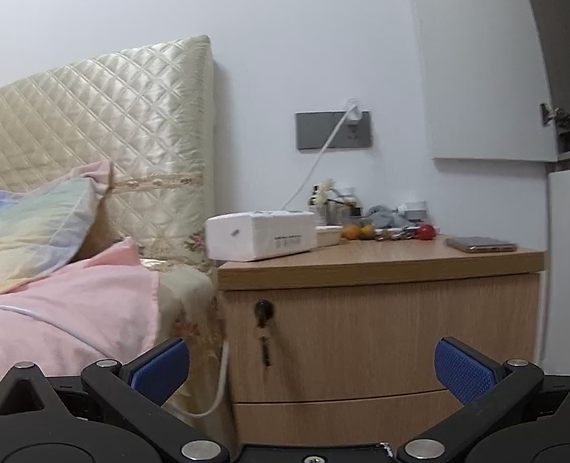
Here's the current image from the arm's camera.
Operator: whats closer to the camera the spot at pixel (220, 335) or the spot at pixel (165, 312)
(a) the spot at pixel (220, 335)
(b) the spot at pixel (165, 312)
Robot: (b)
Operator: Estimate how far the spot at pixel (220, 335) lies from the spot at pixel (286, 21) in the physical scene.
(a) 34.1 centimeters
(b) 74.0 centimeters
Robot: (b)
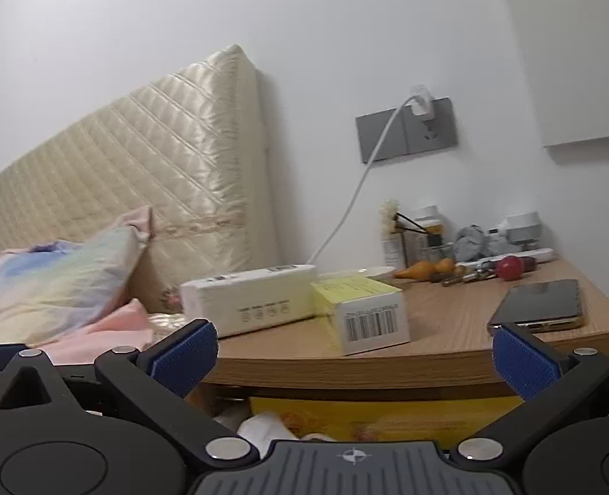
Operator: whats closer to the camera the spot at pixel (565, 124) or the spot at pixel (489, 377)
(a) the spot at pixel (489, 377)
(b) the spot at pixel (565, 124)
Robot: (a)
Operator: Estimate how far the spot at pixel (489, 377) lies from the spot at pixel (565, 124) in the physical scene.
(a) 122.1 centimeters
(b) 51.6 centimeters
(c) 79.4 centimeters
(d) 33.6 centimeters
Robot: (b)
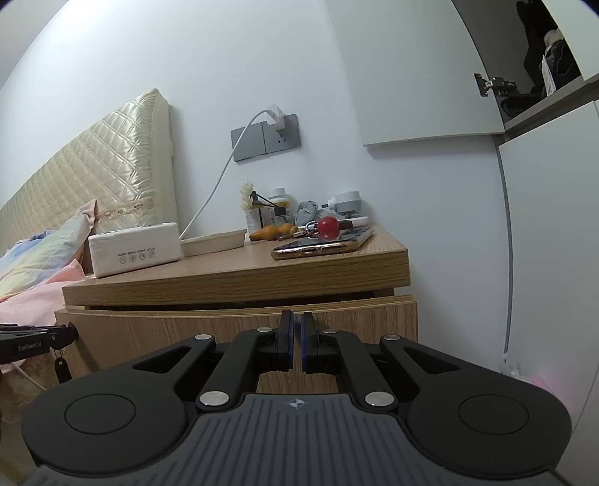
Operator: Estimate how far the spot at pixel (385, 49) lies from the spot at pixel (434, 99) in the physical scene.
(a) 28.7 centimeters
(b) 17.2 centimeters
Robot: (b)
